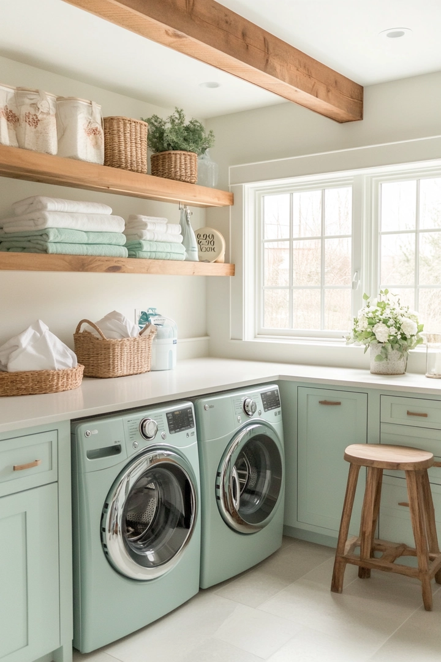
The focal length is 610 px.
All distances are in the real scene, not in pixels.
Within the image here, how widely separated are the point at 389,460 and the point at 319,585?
27.0 inches

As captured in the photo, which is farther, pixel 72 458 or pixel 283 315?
pixel 283 315

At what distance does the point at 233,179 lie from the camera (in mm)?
3844

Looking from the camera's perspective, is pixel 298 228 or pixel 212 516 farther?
pixel 298 228

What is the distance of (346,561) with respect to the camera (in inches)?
103

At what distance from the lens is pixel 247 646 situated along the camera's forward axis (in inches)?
87.4

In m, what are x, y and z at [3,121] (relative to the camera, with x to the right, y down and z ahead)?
(-0.87, -0.84, 2.44)

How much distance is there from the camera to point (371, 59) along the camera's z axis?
9.48 ft

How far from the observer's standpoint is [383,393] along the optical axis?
2.84m

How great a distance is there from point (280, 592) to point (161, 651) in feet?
2.13

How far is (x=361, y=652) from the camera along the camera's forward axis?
2184 millimetres

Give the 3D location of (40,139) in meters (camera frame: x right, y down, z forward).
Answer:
(-0.76, -0.81, 2.57)

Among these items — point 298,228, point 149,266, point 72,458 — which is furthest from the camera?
point 298,228

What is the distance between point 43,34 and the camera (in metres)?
2.57

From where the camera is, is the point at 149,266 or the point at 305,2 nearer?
the point at 305,2

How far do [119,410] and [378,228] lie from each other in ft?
6.27

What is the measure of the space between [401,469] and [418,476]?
0.39 feet

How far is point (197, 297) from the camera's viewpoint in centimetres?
399

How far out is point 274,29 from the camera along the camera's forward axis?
2.55 meters

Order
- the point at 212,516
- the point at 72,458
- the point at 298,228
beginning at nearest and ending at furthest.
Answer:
the point at 72,458
the point at 212,516
the point at 298,228

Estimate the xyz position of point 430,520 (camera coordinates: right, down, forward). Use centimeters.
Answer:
(91, 82, 262)

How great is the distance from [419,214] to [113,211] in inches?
66.0

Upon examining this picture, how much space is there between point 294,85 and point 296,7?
418 mm
